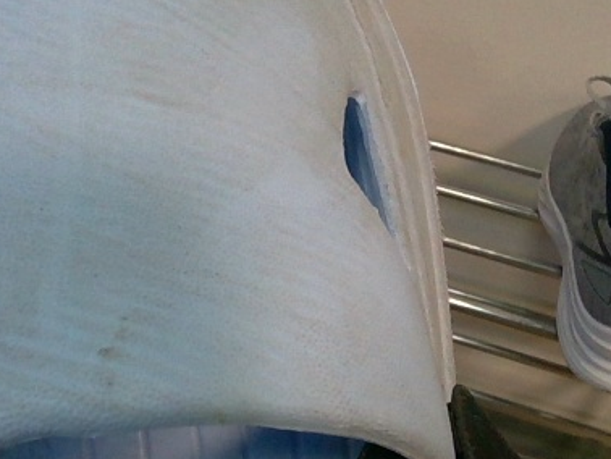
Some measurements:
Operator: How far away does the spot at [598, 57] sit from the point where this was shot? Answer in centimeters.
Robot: 41.8 cm
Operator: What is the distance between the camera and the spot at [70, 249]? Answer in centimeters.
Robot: 6.8 cm
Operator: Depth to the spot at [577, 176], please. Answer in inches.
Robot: 15.2 in
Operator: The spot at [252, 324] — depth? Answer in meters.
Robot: 0.067 m
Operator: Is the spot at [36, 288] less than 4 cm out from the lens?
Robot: nope
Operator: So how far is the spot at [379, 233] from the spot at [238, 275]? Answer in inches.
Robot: 0.8 in
